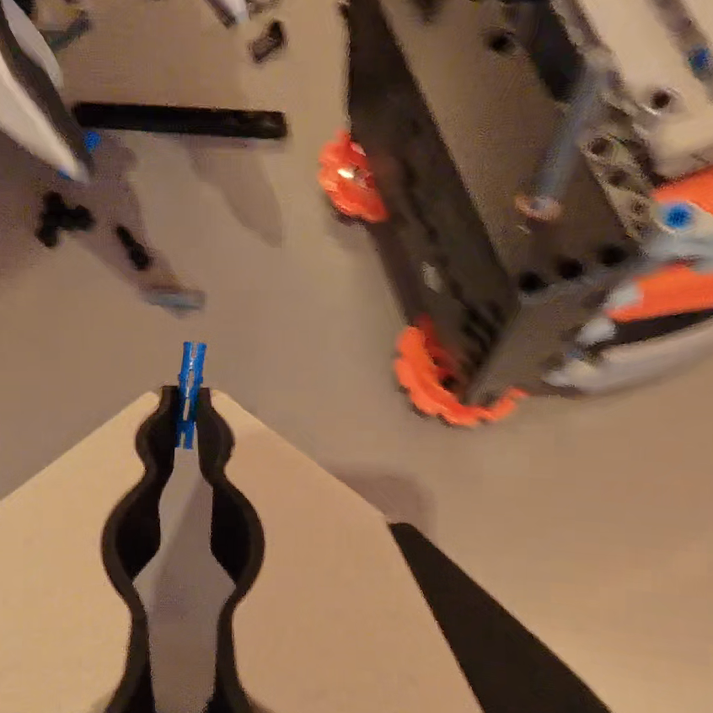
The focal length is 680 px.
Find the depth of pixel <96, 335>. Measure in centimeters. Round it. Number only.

26

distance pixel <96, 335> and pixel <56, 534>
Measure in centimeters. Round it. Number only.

20

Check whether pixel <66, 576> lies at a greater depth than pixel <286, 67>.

No.

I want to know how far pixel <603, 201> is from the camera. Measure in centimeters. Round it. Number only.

16

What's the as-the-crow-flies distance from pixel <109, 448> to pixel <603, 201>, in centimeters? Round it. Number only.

11

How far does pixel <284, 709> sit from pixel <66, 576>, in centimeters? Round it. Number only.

3

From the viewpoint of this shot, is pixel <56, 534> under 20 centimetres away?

Yes.

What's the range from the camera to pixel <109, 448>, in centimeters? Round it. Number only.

10

